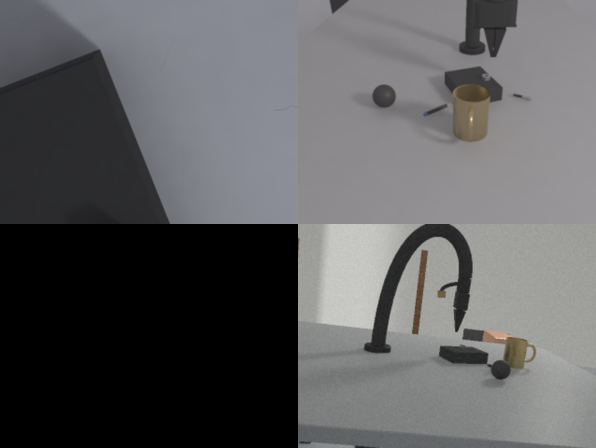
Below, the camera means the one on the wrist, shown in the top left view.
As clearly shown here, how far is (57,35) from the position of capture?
0.197 metres

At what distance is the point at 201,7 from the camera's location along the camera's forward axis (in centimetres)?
19.7

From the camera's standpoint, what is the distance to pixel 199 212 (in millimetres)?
220

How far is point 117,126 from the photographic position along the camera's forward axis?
0.555 feet

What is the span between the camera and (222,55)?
0.203 meters
